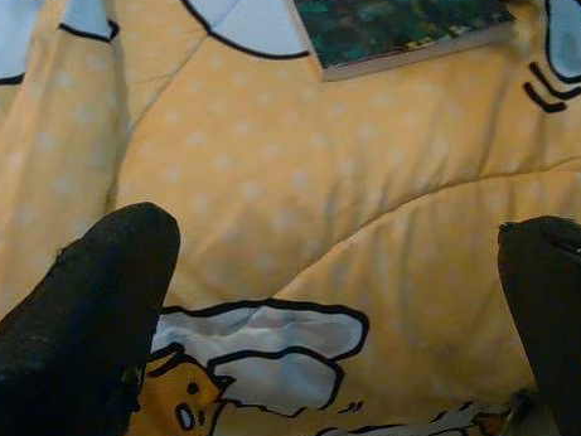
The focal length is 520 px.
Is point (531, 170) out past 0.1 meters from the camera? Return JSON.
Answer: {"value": true}
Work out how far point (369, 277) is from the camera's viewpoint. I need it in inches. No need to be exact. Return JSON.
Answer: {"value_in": 12}
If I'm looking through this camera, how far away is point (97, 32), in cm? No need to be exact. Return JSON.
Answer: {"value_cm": 34}
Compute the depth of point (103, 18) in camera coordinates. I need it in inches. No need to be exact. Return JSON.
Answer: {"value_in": 14}
